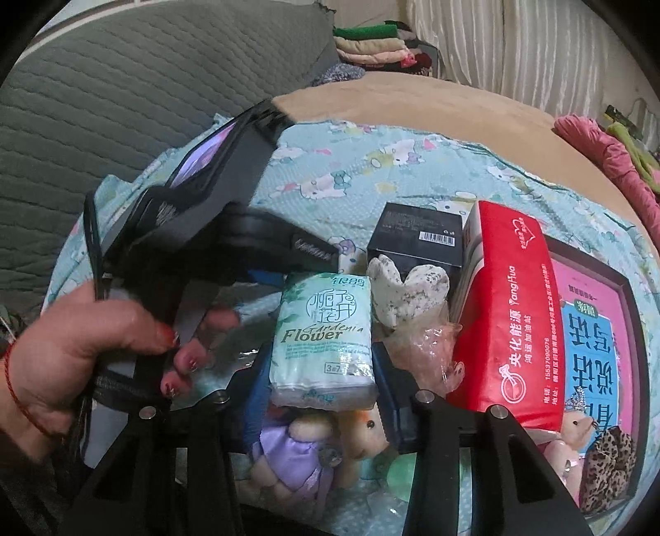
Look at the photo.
Prompt: Which sits further from the lens, the point at (239, 158) or the point at (321, 108)?
a: the point at (321, 108)
b: the point at (239, 158)
Response: a: the point at (321, 108)

Prompt: Estimate the distance from the camera to the point at (295, 318).
a: 13 mm
b: 57 mm
c: 119 mm
d: 27 mm
Response: c: 119 mm

Prompt: Pick the nearer of the point at (207, 212) and the point at (307, 281).
a: the point at (207, 212)
b: the point at (307, 281)
Response: a: the point at (207, 212)

Prompt: Which is farther away in this picture, the point at (521, 139) or the point at (186, 172)?
a: the point at (521, 139)
b: the point at (186, 172)
Response: a: the point at (521, 139)

Prompt: How much is the distance from the point at (207, 212) to the point at (521, 139)?
a: 829 mm
b: 90 mm
c: 396 mm
d: 189 mm
Response: a: 829 mm

Prompt: Please compute the straight-line distance between the point at (307, 281) and the point at (239, 158).
a: 200 mm
b: 74 mm
c: 122 mm
Response: b: 74 mm

Prompt: How far is it from the point at (186, 172) over to the point at (295, 318)?
a: 97 mm
b: 60 mm
c: 156 mm
Response: a: 97 mm

